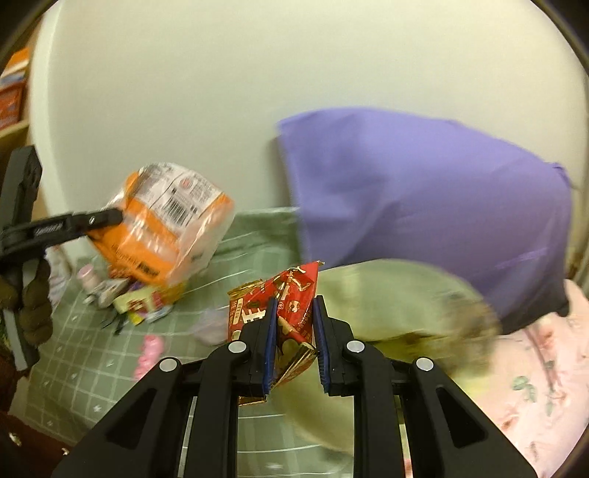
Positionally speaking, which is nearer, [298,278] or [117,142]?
[298,278]

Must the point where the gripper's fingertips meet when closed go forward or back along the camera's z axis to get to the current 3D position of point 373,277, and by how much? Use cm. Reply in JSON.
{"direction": "forward", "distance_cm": 9.6}

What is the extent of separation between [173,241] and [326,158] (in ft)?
0.839

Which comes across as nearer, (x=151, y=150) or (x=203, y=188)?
(x=203, y=188)

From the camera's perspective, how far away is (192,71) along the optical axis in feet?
0.925

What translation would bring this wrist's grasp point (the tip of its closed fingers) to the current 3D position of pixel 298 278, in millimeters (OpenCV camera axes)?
(2, -18, 5)

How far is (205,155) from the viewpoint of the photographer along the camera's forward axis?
37.3cm

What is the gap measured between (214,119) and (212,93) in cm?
5.1

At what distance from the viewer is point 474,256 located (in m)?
0.349

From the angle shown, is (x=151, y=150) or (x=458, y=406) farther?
(x=151, y=150)

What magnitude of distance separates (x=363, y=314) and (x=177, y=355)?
294mm

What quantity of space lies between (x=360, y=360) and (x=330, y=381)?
1.3cm

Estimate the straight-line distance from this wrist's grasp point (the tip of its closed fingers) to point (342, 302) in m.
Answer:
0.105

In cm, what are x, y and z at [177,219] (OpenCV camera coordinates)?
(-10.9, -2.6, 19.4)

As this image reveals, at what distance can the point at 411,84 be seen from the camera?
319 mm

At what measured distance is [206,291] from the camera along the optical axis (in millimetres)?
401

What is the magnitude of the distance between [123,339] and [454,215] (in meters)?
0.635

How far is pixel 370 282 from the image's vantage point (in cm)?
22.1

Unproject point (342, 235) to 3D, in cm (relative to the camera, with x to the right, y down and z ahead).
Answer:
(7.3, -1.8, 33.6)

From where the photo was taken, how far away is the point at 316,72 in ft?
1.015

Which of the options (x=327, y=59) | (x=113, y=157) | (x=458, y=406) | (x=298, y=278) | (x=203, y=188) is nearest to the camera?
(x=458, y=406)

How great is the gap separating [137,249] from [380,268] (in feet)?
0.837

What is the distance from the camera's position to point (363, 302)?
8.22 inches

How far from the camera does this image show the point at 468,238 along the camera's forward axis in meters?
0.330

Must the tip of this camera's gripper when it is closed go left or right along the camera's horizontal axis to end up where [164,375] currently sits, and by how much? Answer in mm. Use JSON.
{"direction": "left", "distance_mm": 43}

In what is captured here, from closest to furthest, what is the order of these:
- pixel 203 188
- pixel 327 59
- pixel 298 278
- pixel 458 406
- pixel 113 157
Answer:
pixel 458 406, pixel 298 278, pixel 203 188, pixel 327 59, pixel 113 157

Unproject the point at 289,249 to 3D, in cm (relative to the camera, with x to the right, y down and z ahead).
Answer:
(-0.9, 0.4, 42.4)
